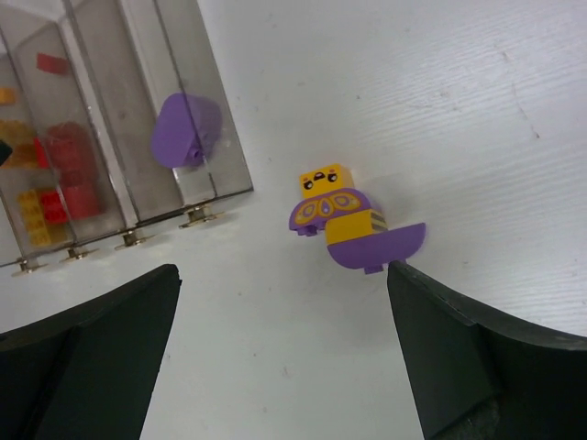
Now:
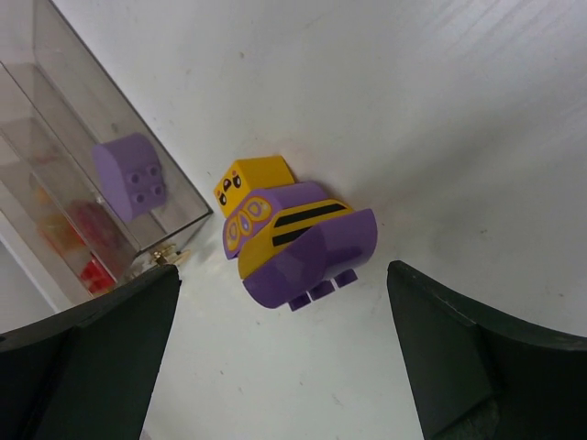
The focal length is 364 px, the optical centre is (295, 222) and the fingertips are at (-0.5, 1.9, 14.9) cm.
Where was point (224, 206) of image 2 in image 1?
[307, 190]
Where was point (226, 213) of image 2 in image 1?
[306, 195]
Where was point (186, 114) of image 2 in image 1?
[277, 109]
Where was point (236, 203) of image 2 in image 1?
[322, 191]
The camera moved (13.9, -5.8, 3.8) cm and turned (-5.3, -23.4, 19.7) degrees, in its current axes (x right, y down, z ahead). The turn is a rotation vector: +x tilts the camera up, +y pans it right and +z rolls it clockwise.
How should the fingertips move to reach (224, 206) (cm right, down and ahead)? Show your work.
Match in image 1: (307, 190)
Lens distortion: small
Without the rotation = (307, 190) rotated by (5.3, 23.4, -19.7) degrees = (445, 121)
Parallax in x = 445 − 224 = 221 px
Pixels from centre = 445 − 295 = 150 px
Depth = (focal length × move right − pixels from centre × move ahead) / parallax = (364 × 13.9 − 150 × 3.8) / 221 = (5059.6 − 570) / 221 = 4489.6 / 221 = 20.3 cm
Right of the camera = (x − centre x) × depth / focal length = (224 − 295) × 20.3 / 364 = -4.0 cm
Down from the camera = (y − centre y) × depth / focal length = (206 − 222) × 20.3 / 364 = -0.9 cm
From the fingertips = (right, down, depth) − fingertips = (-4.0, -0.9, 20.3) − (-0.5, 1.9, 14.9) = (-3.5, -2.8, 5.4) cm
Between the fingers? no
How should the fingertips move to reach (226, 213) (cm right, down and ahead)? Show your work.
Match in image 1: (306, 195)
Lens distortion: small
Without the rotation = (306, 195) rotated by (5.3, 23.4, -19.7) degrees = (446, 127)
Parallax in x = 446 − 226 = 220 px
Pixels from centre = 446 − 295 = 151 px
Depth = (focal length × move right − pixels from centre × move ahead) / parallax = (364 × 13.9 − 151 × 3.8) / 220 = (5059.6 − 573.8) / 220 = 4485.8 / 220 = 20.4 cm
Right of the camera = (x − centre x) × depth / focal length = (226 − 295) × 20.4 / 364 = -3.9 cm
Down from the camera = (y − centre y) × depth / focal length = (213 − 222) × 20.4 / 364 = -0.5 cm
From the fingertips = (right, down, depth) − fingertips = (-3.9, -0.5, 20.4) − (-0.5, 1.9, 14.9) = (-3.4, -2.4, 5.5) cm
Between the fingers? no
